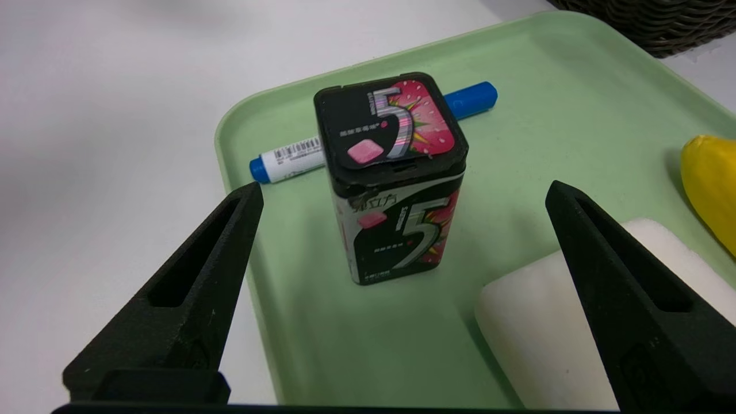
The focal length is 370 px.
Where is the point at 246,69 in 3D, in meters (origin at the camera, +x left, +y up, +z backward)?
(0.088, 0.098, -0.262)

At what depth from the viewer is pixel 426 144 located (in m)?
0.108

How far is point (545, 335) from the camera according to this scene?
0.422 ft

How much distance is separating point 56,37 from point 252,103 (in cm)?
20.4

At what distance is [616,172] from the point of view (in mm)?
199

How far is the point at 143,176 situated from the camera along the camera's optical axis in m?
0.213

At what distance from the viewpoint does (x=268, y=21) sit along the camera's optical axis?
0.968 feet

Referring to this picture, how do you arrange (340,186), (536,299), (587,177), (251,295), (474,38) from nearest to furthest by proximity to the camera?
(340,186), (536,299), (251,295), (587,177), (474,38)

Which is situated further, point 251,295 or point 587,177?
point 587,177

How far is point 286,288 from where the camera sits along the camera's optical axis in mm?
171

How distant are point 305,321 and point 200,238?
0.272 feet

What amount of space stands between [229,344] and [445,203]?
111 mm

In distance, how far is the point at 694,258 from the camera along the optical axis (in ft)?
0.467

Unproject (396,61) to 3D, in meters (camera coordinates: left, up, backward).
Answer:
(-0.017, 0.099, -0.248)

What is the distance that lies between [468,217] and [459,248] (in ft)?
0.060

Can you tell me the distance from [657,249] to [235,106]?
0.222 meters

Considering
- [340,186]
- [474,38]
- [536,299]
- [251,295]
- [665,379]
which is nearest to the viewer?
[665,379]

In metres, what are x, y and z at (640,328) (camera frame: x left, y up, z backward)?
(-0.053, -0.024, -0.073)

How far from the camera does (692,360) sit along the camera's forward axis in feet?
0.204

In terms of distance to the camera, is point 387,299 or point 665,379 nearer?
point 665,379

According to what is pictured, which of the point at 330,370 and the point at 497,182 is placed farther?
the point at 497,182

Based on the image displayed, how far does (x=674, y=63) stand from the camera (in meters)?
0.250

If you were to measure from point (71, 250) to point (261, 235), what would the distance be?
0.098 meters
